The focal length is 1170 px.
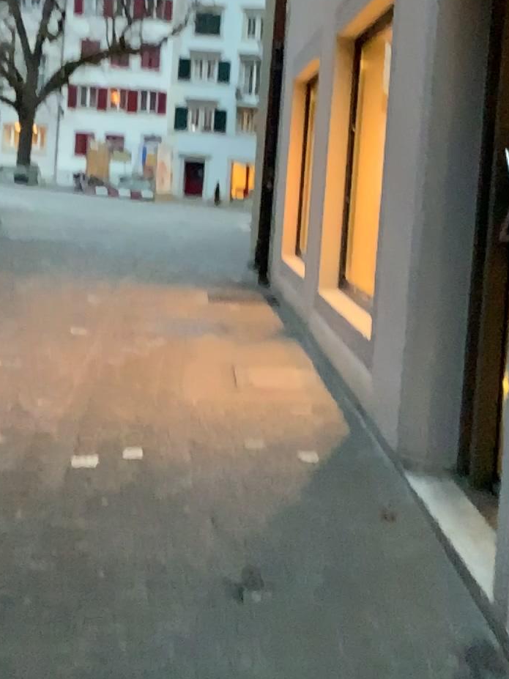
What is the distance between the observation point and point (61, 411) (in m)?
4.84

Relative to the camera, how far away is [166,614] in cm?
307

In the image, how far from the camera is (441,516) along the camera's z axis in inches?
149

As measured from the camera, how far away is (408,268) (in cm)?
444

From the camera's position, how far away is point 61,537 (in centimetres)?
362

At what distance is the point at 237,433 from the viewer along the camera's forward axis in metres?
4.86

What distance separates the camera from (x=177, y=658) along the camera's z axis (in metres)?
2.84

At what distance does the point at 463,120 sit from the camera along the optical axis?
4.25 metres
